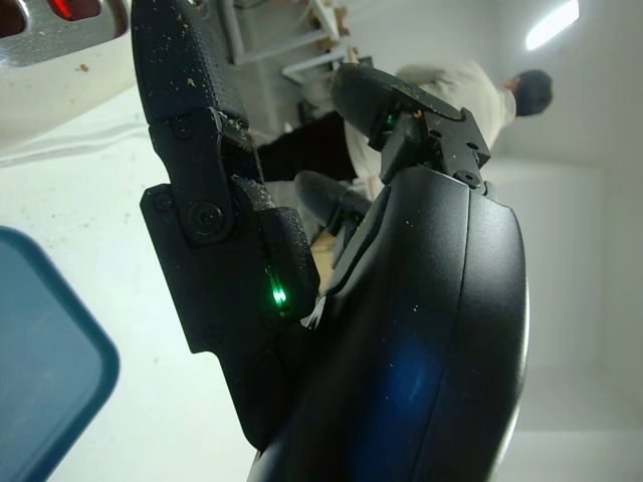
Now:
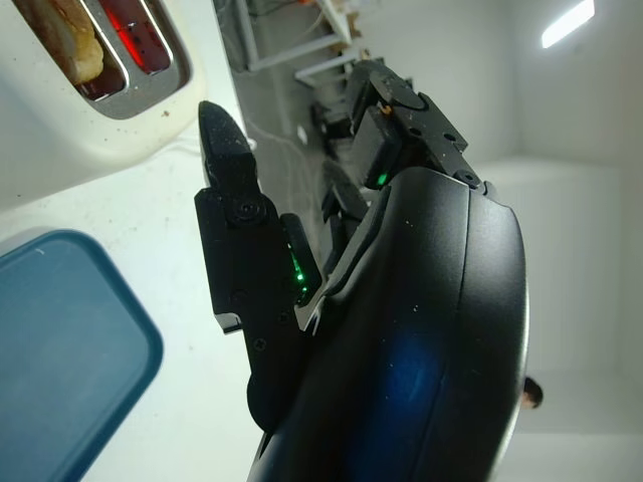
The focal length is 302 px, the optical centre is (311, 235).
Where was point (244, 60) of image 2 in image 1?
[229, 53]
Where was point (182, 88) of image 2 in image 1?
[114, 40]
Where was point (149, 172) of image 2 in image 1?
[105, 160]
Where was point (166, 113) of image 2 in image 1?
[83, 68]
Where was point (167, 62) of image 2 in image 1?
[97, 9]
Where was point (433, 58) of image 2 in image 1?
[421, 57]
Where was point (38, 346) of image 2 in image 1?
out of view
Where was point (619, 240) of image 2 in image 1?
[601, 239]
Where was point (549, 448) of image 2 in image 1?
[533, 444]
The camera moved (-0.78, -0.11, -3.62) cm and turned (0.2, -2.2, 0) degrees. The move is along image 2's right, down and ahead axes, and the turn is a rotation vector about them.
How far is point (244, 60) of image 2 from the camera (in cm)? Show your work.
Match in image 1: (229, 53)
Lens distortion: small
Without the rotation = (229, 53) rotated by (-0.2, 2.2, 0) degrees = (241, 56)
Disparity in y = 56 - 60 = -4 px, too small to triangulate
Depth by eye ~ 212.7 cm
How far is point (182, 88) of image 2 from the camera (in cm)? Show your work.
Match in image 1: (114, 40)
Lens distortion: small
Without the rotation = (114, 40) rotated by (-0.2, 2.2, 0) degrees = (131, 46)
Disparity in x = 131 - 182 = -51 px
Pixels from centre = 131 - 311 = -180 px
Depth = (focal length * move right - pixels from centre * move ahead) / disparity = (302 * (-0.78) - (-180) * (-3.62)) / (-51) = (-235.56 - 651.6) / (-51) = -887.16 / (-51) = 17.4 cm
